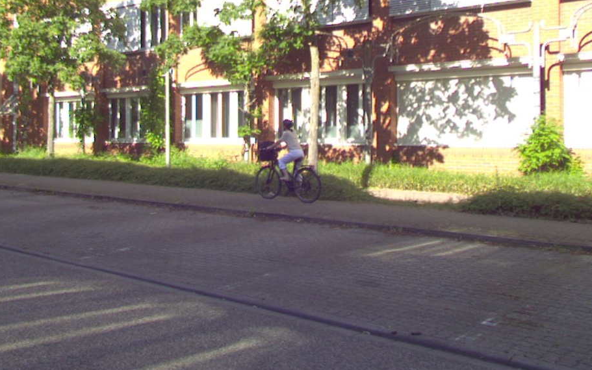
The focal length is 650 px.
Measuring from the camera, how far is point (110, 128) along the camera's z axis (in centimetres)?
2755

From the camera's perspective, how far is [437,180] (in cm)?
1691

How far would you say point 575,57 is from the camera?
52.3 ft

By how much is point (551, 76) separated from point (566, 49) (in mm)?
730

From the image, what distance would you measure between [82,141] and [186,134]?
5076 millimetres

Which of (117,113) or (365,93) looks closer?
(365,93)

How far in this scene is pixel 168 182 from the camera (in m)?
17.2

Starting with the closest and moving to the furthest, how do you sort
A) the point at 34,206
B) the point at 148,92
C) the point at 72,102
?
1. the point at 34,206
2. the point at 148,92
3. the point at 72,102

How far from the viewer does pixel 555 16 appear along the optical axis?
53.1 feet

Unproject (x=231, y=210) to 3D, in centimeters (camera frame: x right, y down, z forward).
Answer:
(-121, 46, 1218)

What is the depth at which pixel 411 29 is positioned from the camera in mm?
18374

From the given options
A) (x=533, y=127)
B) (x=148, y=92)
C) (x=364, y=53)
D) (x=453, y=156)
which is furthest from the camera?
(x=148, y=92)

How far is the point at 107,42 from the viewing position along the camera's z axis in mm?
24117

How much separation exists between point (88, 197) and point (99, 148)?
13.3 metres

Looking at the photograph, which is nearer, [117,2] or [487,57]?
[487,57]

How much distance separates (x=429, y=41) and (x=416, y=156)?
126 inches

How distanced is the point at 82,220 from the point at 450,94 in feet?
36.1

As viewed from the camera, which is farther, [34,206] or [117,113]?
[117,113]

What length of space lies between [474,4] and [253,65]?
23.2ft

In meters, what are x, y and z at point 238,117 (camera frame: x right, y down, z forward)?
(-2.09, -2.38, 23.19)

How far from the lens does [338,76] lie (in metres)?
20.0

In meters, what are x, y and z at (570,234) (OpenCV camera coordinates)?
(3.88, 0.66, 9.68)

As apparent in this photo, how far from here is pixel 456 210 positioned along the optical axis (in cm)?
1263
